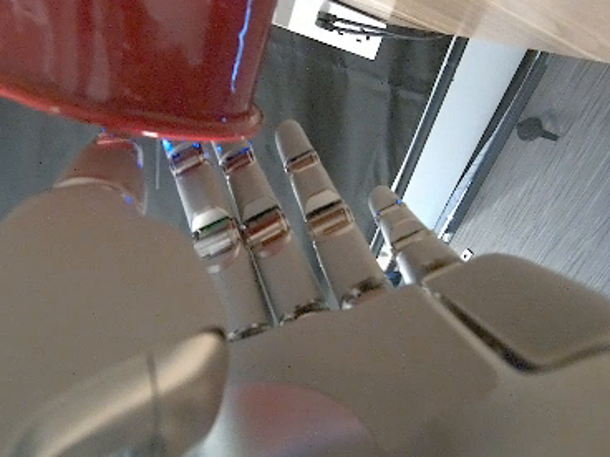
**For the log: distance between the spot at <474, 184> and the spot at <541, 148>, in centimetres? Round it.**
31 centimetres

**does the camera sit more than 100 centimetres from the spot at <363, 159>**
no

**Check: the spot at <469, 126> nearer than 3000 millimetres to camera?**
yes

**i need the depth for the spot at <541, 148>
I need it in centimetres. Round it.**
153 centimetres

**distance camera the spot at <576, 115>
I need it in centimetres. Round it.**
142 centimetres

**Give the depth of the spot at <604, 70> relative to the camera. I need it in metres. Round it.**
1.35 metres

